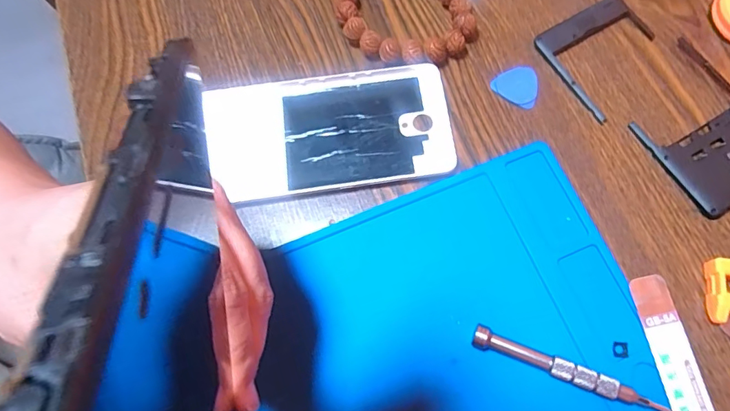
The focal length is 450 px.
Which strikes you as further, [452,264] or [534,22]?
[534,22]

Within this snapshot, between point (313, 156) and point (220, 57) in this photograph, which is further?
point (220, 57)

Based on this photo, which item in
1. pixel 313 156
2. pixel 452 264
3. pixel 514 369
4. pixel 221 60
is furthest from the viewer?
pixel 221 60

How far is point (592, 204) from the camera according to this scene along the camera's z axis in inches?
9.81

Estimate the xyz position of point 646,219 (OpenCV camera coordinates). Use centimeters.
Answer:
(16.2, 0.8, 24.2)

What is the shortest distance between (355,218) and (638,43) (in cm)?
22.1

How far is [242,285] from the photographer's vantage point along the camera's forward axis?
0.178m

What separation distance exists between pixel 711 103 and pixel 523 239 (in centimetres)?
15.4

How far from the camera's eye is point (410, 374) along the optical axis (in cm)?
23.0

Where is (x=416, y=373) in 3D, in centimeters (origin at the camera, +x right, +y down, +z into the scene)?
(2.7, 8.7, 23.0)

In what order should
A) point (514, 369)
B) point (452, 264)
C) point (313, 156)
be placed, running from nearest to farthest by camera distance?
1. point (514, 369)
2. point (452, 264)
3. point (313, 156)

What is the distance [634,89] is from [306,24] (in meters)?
0.221

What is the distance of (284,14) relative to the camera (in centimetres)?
32.4

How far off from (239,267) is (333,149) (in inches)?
4.72

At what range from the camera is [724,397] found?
20.6 centimetres

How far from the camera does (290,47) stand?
1.030 ft

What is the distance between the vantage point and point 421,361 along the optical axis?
23.3cm

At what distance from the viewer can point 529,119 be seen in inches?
10.77

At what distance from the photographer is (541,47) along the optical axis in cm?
28.6

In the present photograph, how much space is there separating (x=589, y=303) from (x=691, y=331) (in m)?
0.056

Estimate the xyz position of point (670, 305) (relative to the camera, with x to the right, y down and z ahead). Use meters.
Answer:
(0.162, 0.053, 0.219)

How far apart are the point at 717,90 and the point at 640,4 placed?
0.262ft

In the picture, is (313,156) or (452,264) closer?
(452,264)
